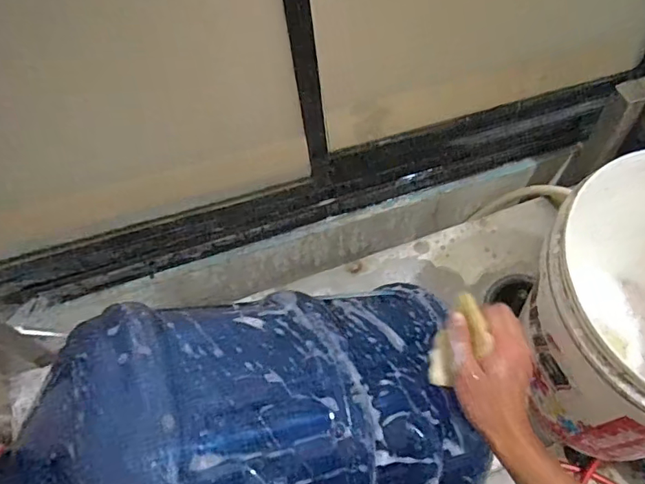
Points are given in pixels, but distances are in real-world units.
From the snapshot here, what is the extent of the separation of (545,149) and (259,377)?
0.76 meters

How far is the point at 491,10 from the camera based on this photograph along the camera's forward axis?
119.8 cm

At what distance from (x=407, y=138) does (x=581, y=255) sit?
354 millimetres

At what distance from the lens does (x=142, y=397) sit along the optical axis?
37.7 cm

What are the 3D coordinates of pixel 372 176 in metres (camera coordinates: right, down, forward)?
(0.090, -0.115, 0.897)

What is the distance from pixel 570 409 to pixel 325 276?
42.1cm

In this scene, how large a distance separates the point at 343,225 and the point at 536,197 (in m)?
0.36

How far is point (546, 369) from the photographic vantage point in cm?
57.8

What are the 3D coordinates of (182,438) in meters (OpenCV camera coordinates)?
(-0.092, 0.133, 0.373)

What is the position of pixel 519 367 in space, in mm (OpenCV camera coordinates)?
(182, 116, 456)

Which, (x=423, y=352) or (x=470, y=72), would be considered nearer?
(x=423, y=352)

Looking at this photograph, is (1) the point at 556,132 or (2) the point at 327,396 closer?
(2) the point at 327,396

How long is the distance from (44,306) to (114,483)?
581mm

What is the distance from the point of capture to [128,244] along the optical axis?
0.86 metres

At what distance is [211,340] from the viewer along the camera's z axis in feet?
1.42

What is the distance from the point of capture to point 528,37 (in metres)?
1.16

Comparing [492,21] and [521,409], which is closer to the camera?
[521,409]

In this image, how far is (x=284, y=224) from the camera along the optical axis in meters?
0.89

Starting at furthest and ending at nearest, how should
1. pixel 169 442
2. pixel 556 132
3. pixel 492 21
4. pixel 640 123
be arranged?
pixel 492 21 → pixel 556 132 → pixel 640 123 → pixel 169 442

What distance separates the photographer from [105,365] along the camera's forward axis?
39.5 cm

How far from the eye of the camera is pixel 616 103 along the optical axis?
735 mm

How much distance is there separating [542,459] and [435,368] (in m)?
0.12

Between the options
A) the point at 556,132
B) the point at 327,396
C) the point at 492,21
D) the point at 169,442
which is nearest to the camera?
the point at 169,442
